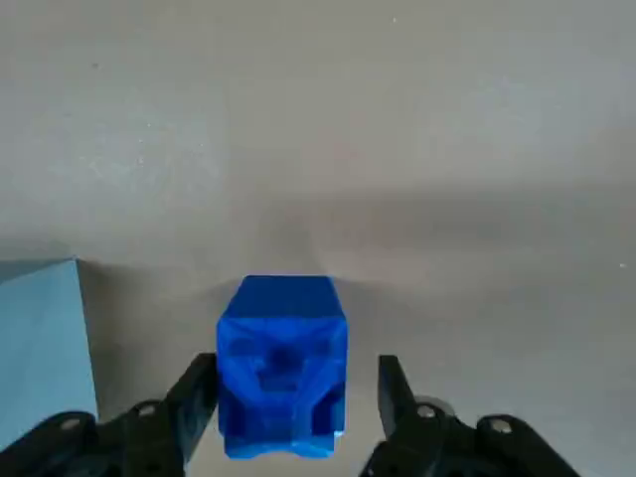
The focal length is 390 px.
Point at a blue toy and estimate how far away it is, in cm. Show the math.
Position in the image: (281, 328)
Endpoints: (218, 367), (345, 367)
Span in the image = 345 - 218 = 127 px
Real span ≈ 4.1 cm
Depth = focal length · real span / span in the image = 390 · 4.1 / 127 = 12.6 cm
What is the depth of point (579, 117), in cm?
19.5
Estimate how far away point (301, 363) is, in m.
0.13
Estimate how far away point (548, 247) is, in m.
0.20
